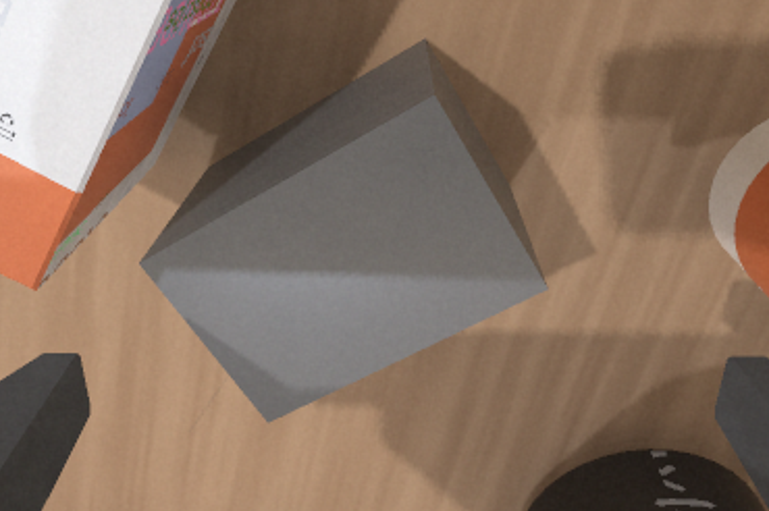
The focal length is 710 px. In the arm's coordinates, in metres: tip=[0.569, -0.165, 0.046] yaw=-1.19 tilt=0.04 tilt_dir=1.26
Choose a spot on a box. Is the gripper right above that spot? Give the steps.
Box: at (46, 9)
Going straight down, the gripper lands at: (402, 310)
Error right in the picture ≈ -0.052 m
Error up in the picture ≈ 0.055 m
Picture right, in the arm's axes = (cos(yaw), sin(yaw)) = (cos(-1.19), sin(-1.19)) = (0.372, -0.928)
Picture up, in the arm's axes = (-sin(yaw), cos(yaw)) = (0.928, 0.372)
Move = error right · picture right + error up · picture up = -0.052 · (0.372, -0.928) + 0.055 · (0.928, 0.372) = (0.032, 0.069) m
Target = tip + move = (0.569, -0.165) + (0.032, 0.069) = (0.601, -0.096) m
Length of the move = √(0.032² + 0.069²) = 0.076 m
Lined up (within 0.02 m)? 0.076 ≥ 0.02, so no
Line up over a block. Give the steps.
Block: at (346, 237)
Going straight down, the gripper lands at: (402, 310)
Error right in the picture ≈ -0.011 m
Error up in the picture ≈ 0.014 m
Picture right, in the arm's axes = (cos(yaw), sin(yaw)) = (cos(-1.19), sin(-1.19)) = (0.372, -0.928)
Picture up, in the arm's axes = (-sin(yaw), cos(yaw)) = (0.928, 0.372)
Move = error right · picture right + error up · picture up = -0.011 · (0.372, -0.928) + 0.014 · (0.928, 0.372) = (0.009, 0.015) m
Target = tip + move = (0.569, -0.165) + (0.009, 0.015) = (0.578, -0.150) m
Length of the move = √(0.009² + 0.015²) = 0.017 m
Lined up before the move (within 0.02 m)? 0.017 < 0.02, so yes
